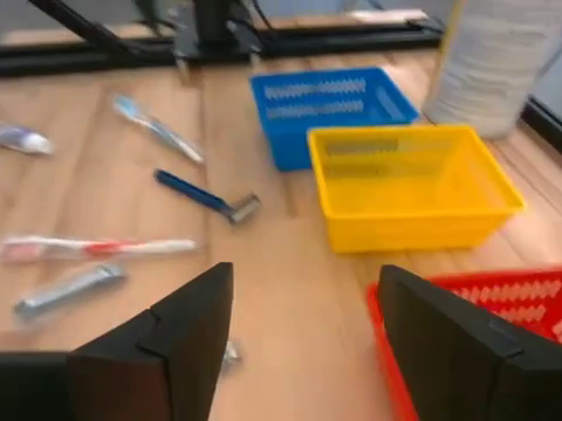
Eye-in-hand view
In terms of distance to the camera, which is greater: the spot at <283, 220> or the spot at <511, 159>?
The spot at <511, 159>.
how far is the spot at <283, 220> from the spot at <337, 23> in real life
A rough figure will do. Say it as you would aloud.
Forty-seven centimetres.
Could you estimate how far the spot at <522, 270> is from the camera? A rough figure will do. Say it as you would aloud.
Twenty-four centimetres.
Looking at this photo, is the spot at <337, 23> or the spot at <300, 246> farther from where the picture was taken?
The spot at <337, 23>.
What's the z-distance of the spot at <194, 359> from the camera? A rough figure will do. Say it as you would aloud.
Seven centimetres.
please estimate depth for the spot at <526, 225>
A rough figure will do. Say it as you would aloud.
Thirty-four centimetres.
